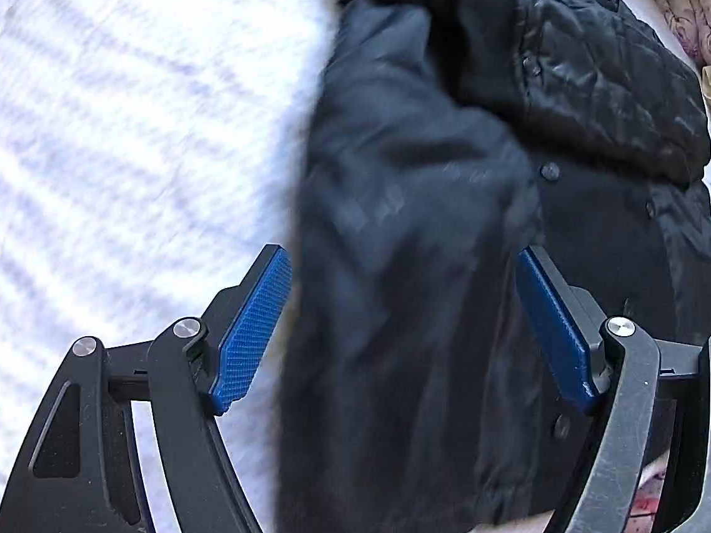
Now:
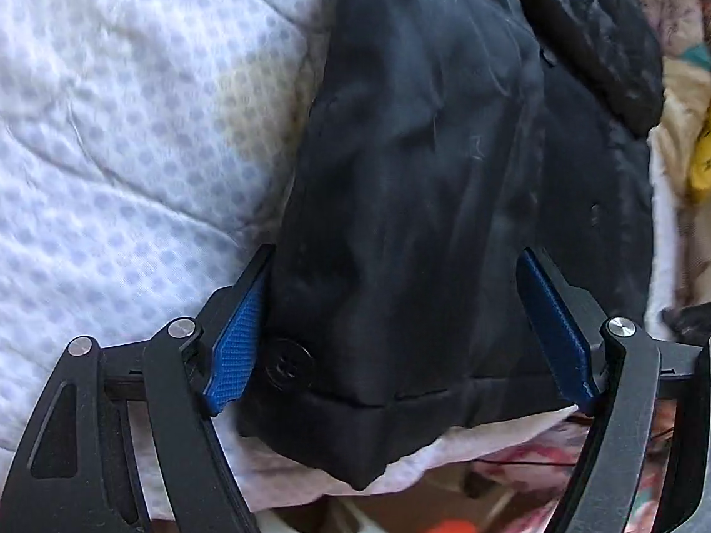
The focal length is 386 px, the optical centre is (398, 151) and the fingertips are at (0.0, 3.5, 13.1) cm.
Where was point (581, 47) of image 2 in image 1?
[591, 138]
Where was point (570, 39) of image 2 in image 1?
[575, 136]
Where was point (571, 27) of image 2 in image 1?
[573, 125]
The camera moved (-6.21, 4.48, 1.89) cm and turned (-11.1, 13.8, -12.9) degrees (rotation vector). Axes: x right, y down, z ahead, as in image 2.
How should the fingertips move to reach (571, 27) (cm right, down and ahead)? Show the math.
Match in image 1: (573, 125)
Lens distortion: too large to triangulate
Estimated depth ≈ 26.1 cm
Right of the camera ≈ 13.2 cm
Down from the camera ≈ -9.4 cm
From the fingertips = (right, down, depth) - fingertips = (13.2, -9.4, 26.1) - (0.0, 3.5, 13.1) = (13.2, -12.9, 13.0) cm
Between the fingers? no
